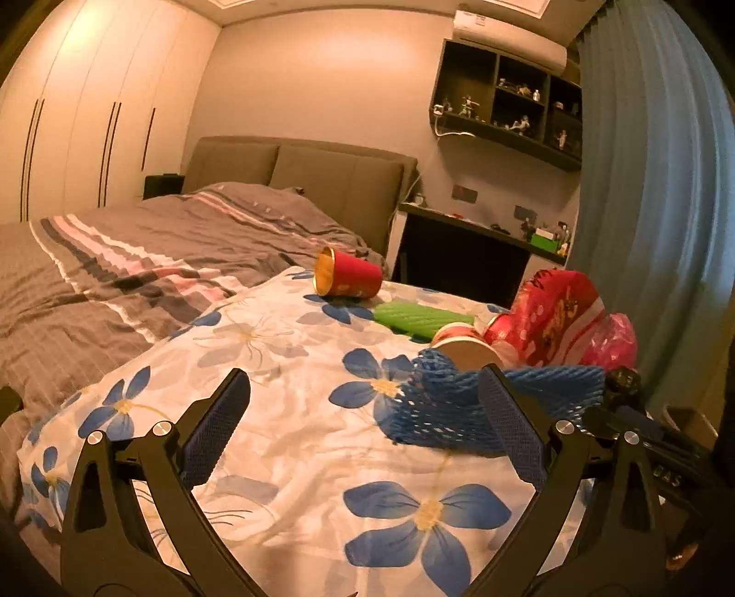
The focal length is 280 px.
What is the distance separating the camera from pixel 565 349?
0.670 ft

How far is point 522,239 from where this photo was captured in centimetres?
168.0

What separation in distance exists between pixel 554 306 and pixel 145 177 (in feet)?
9.465

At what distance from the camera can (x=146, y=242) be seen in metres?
0.800

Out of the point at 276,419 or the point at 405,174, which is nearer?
the point at 276,419

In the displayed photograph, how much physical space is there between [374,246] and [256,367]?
1437 millimetres

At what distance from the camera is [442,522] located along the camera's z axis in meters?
0.118

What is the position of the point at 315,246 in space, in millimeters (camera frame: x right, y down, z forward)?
(-225, -214, 1267)

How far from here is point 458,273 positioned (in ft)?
5.189

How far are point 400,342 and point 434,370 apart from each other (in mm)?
150

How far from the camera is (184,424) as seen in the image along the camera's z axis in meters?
0.066

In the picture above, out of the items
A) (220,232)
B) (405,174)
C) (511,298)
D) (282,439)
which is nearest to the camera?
(282,439)

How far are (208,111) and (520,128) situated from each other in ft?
8.531

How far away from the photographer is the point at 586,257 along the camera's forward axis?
38.21 inches

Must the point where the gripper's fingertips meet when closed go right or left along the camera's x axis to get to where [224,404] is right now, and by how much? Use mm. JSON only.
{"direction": "left", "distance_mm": 48}

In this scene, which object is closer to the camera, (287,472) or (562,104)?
(287,472)

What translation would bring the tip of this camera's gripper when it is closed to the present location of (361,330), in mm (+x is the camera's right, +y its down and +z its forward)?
(-3, 9, 191)

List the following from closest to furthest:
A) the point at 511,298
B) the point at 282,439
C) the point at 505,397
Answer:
1. the point at 505,397
2. the point at 282,439
3. the point at 511,298

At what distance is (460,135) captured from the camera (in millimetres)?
1449

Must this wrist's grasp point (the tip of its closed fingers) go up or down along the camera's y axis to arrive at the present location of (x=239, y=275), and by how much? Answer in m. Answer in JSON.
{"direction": "up", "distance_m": 0.084}

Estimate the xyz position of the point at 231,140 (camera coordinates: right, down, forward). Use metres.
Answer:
(-1.086, -1.254, 1.863)

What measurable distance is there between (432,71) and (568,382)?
211.5 cm

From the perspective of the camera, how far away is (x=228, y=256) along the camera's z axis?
0.833 m

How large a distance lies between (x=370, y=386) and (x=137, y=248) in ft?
3.127

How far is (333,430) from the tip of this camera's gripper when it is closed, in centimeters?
8.4

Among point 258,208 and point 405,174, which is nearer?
point 258,208

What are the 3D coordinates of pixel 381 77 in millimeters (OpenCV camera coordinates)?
(120, -1539, 1566)
